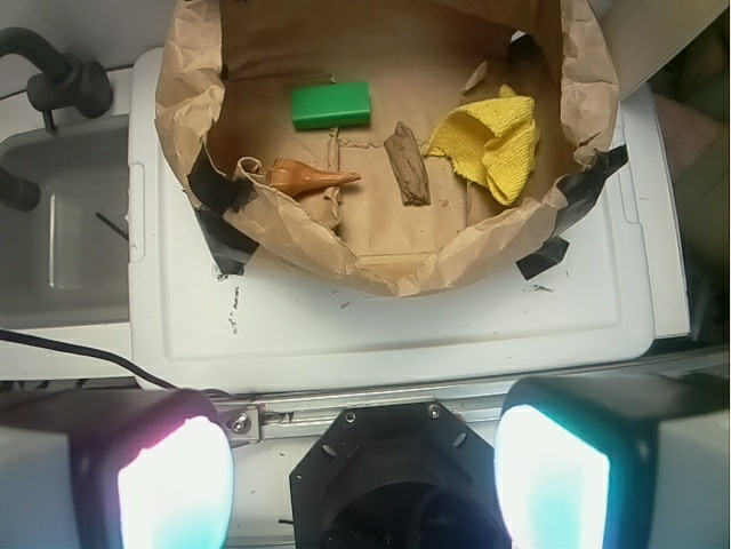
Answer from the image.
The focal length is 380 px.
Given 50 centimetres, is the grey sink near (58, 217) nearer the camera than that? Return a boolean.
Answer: true
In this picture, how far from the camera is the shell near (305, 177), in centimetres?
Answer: 26.9
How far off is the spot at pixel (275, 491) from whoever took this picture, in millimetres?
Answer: 276
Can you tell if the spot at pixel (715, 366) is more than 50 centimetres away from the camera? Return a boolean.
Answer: false
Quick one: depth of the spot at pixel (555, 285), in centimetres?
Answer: 28.2
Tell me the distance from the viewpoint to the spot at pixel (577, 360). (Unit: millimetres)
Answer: 275
